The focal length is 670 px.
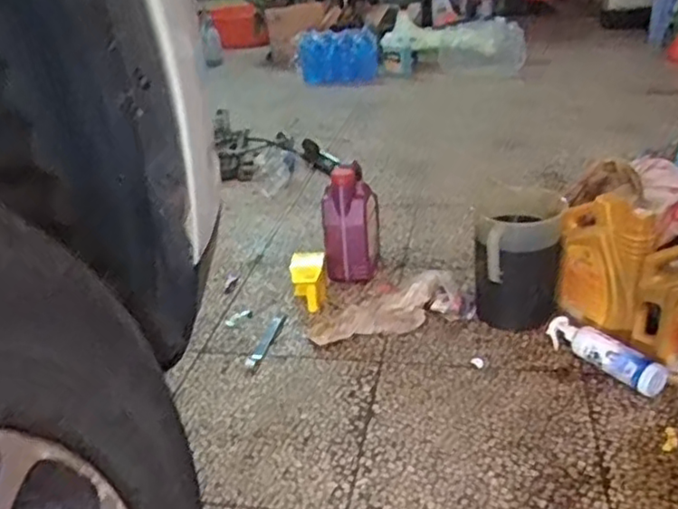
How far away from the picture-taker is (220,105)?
2.48 m

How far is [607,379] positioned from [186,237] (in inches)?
38.30

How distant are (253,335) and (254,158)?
3.188 ft

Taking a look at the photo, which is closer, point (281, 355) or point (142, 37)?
point (142, 37)

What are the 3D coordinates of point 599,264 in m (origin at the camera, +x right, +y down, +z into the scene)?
(0.490, 0.020, 1.244)

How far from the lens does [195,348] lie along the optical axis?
138.2 centimetres

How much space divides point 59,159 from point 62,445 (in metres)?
0.26

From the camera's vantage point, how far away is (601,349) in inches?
48.31

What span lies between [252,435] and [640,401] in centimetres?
68.6

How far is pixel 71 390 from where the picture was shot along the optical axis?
331 mm

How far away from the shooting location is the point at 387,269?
64.23 inches

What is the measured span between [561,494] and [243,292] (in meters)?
0.84

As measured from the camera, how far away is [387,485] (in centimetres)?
104.1

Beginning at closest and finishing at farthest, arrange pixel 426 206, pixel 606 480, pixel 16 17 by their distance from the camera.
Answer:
1. pixel 16 17
2. pixel 606 480
3. pixel 426 206

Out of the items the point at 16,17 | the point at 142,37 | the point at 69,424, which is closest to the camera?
the point at 69,424

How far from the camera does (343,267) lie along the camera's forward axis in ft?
5.17

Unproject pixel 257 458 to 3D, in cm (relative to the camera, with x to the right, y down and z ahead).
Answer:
(-13.6, 34.0, 111.1)

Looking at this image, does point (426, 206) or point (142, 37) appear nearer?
point (142, 37)

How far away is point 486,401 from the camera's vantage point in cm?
119.3

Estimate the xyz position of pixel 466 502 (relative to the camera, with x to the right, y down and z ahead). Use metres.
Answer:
(0.193, 0.374, 1.004)

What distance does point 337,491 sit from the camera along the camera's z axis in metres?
1.04

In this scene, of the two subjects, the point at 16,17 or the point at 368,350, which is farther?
the point at 368,350

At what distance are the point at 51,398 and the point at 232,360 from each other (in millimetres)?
1040
